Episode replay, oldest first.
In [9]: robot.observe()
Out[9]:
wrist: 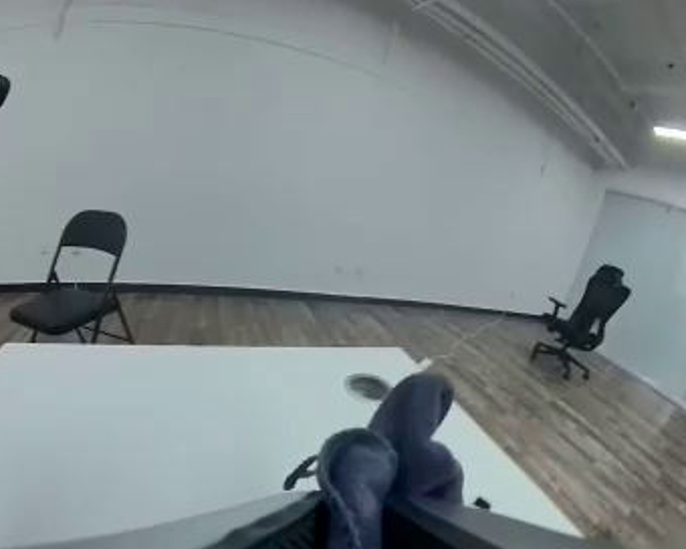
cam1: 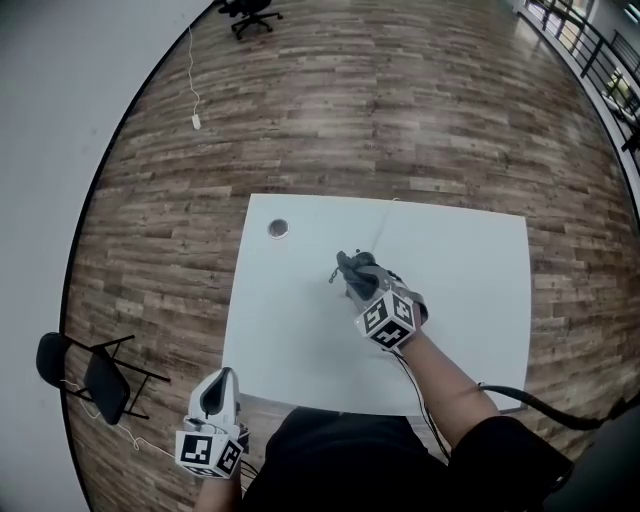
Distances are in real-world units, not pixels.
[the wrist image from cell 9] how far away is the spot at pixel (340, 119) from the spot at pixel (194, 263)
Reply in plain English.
That's roughly 165 cm.
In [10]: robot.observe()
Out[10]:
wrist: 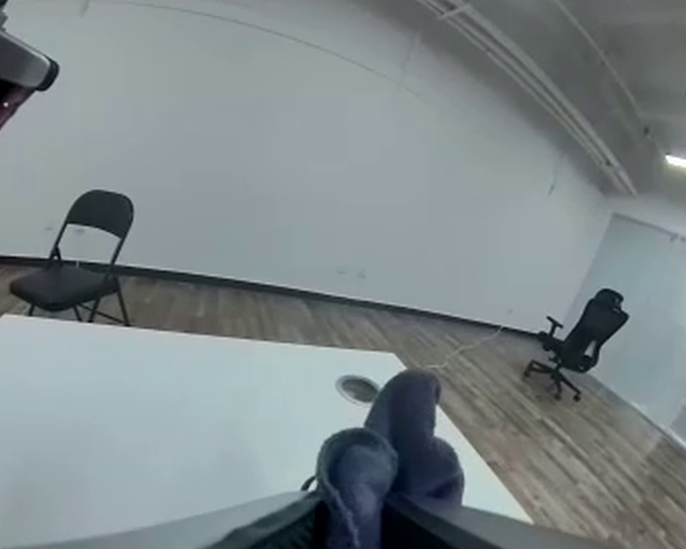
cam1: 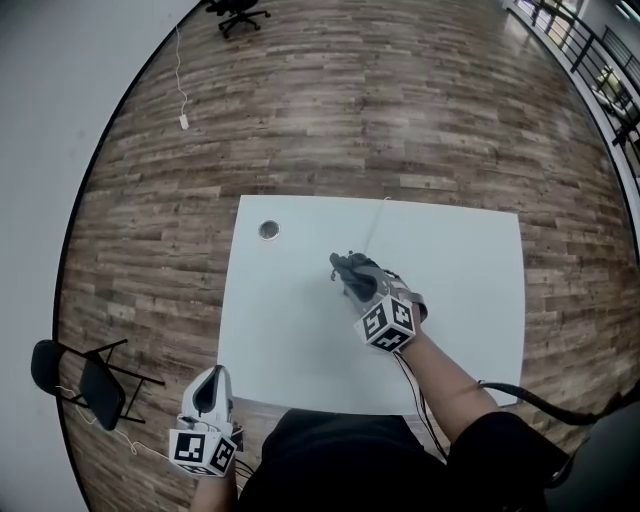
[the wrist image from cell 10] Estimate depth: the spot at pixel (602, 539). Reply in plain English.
I'd say 80 cm.
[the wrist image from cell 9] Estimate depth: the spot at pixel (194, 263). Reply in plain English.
It's about 243 cm away.
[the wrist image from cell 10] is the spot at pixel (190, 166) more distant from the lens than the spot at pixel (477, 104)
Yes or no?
no
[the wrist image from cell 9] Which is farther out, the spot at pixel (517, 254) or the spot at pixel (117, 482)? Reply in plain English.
The spot at pixel (517, 254), I'd say.
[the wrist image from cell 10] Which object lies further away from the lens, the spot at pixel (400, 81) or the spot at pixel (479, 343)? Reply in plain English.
The spot at pixel (479, 343) is the farther one.
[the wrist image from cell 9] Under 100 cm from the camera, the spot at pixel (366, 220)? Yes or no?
no
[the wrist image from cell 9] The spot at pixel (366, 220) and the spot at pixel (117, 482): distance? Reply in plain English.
I get 276 cm.
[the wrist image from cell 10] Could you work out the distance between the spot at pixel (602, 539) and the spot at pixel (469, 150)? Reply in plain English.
It's about 318 cm.
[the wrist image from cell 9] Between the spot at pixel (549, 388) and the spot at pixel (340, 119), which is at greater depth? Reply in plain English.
The farther one is the spot at pixel (340, 119).
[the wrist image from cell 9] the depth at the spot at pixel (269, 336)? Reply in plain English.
Close to 203 cm.
